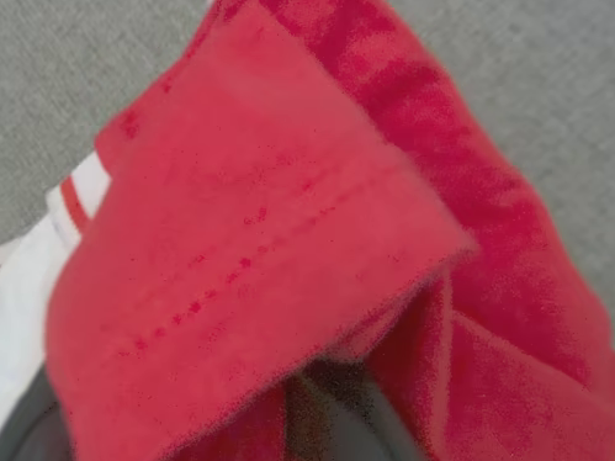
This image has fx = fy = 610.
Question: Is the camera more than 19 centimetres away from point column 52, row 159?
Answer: No.

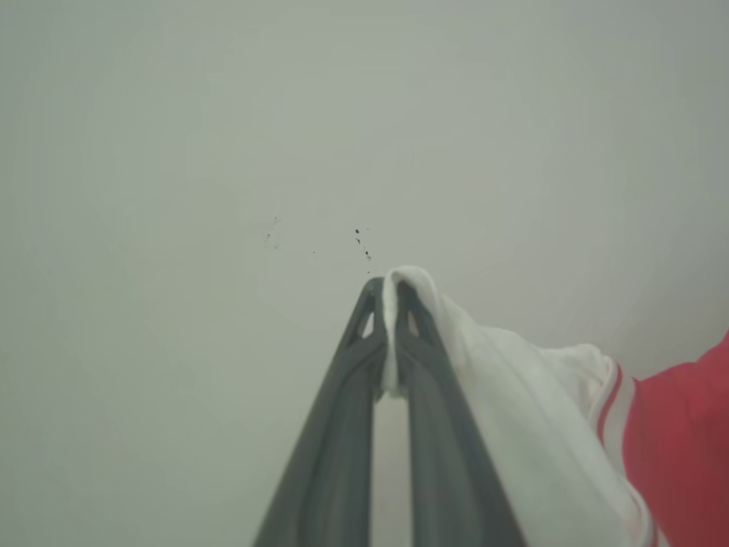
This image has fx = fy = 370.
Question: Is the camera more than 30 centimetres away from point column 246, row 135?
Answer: Yes.

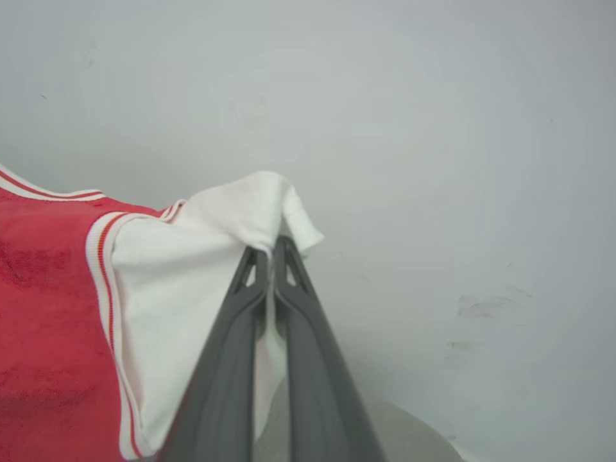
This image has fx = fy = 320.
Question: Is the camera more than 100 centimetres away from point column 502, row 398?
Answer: No.

